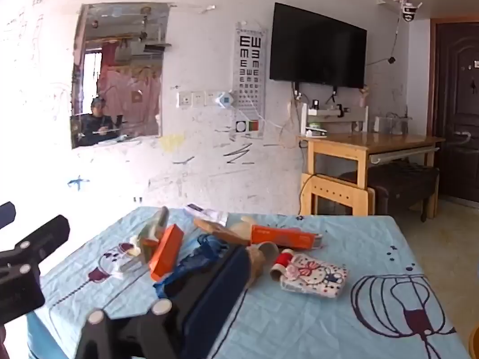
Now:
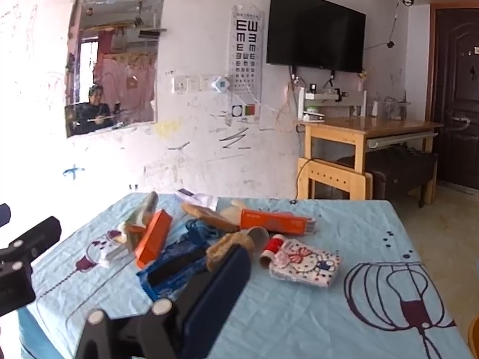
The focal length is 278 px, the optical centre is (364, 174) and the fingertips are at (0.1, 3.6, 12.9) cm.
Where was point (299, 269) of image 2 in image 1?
[308, 281]
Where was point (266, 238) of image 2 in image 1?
[276, 253]
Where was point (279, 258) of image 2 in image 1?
[289, 271]
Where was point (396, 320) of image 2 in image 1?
[400, 327]
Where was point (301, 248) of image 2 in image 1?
[309, 262]
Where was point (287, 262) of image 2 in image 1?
[297, 275]
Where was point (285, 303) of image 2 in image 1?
[296, 312]
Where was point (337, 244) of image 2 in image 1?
[344, 258]
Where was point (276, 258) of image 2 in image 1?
[287, 271]
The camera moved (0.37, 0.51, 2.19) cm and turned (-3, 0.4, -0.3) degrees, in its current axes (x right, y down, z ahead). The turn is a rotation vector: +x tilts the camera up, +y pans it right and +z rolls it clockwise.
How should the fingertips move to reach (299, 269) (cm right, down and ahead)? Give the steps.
Same point in image 1: (308, 281)
Lens distortion: small
Corrected for the turn = (308, 281) rotated by (3, -0.4, 0.3) degrees = (307, 264)
Disparity in x = 307 - 299 = 8 px, too small to triangulate
Depth: about 28.8 cm
Right of the camera: about -7.2 cm
Down from the camera: about 10.4 cm
From the fingertips = (right, down, depth) - fingertips = (-7.2, 10.4, 28.8) - (0.1, 3.6, 12.9) = (-7.3, 6.8, 15.9) cm
Between the fingers? no
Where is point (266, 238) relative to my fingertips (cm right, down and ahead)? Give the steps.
Same point in image 1: (276, 253)
Lens distortion: small
Corrected for the turn = (276, 253) rotated by (3, -0.4, 0.3) degrees = (275, 237)
Disparity in x = 275 - 266 = 9 px, too small to triangulate
Depth: about 35.0 cm
Right of the camera: about -13.1 cm
Down from the camera: about 8.6 cm
From the fingertips = (right, down, depth) - fingertips = (-13.1, 8.6, 35.0) - (0.1, 3.6, 12.9) = (-13.2, 5.0, 22.1) cm
Between the fingers? no
